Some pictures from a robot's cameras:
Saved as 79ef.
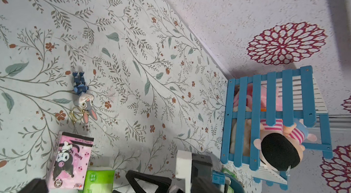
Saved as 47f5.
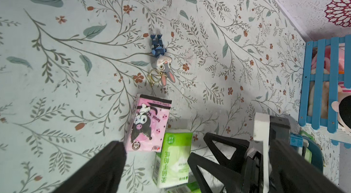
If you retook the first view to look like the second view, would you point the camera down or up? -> Down
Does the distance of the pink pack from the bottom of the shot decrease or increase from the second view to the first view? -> Decrease
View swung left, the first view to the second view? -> Yes
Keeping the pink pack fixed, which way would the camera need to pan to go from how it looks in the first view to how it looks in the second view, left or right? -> Left
